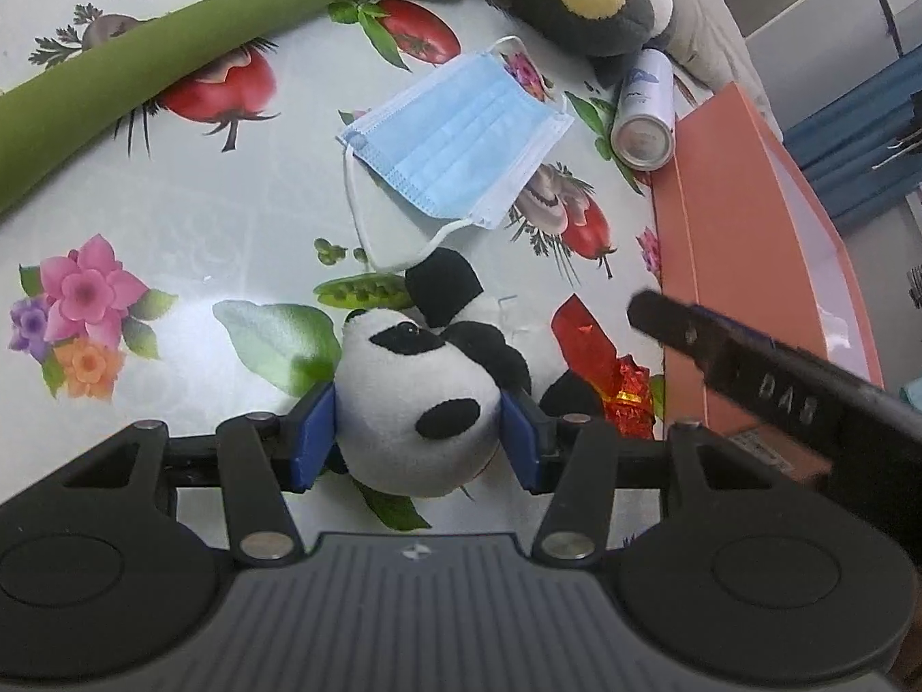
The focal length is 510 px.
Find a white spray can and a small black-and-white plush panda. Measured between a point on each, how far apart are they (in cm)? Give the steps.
White spray can: at (642, 138), depth ≈ 40.9 cm
Small black-and-white plush panda: at (418, 393), depth ≈ 13.1 cm
Difference in the image plane ≈ 25.0 cm
Depth difference = 40.9 - 13.1 = 27.8 cm
Distance = √(difference in the image plane² + depth difference²) = √(25.0² + 27.8²) = 37.4 cm
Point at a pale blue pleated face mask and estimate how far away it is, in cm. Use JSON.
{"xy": [460, 141], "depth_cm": 29.5}
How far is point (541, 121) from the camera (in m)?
0.348
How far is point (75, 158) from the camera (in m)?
0.164
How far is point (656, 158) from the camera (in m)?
0.417
